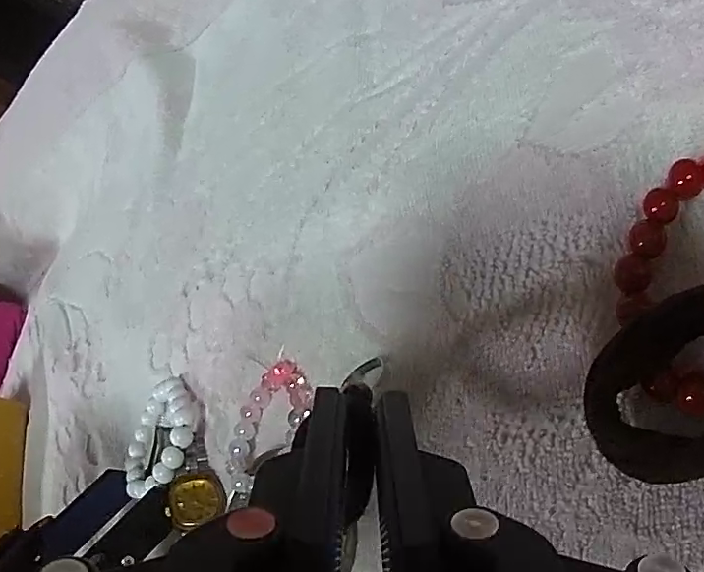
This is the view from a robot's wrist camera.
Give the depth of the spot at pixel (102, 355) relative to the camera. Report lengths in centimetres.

36.1 centimetres

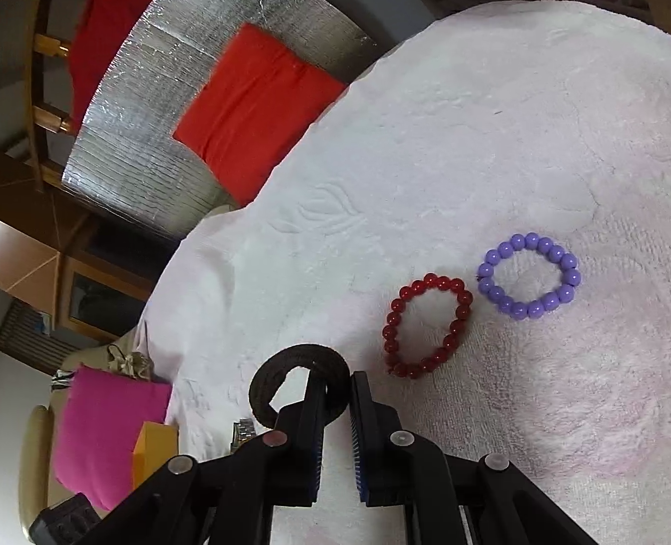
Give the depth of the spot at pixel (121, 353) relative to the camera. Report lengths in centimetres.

81.5 centimetres

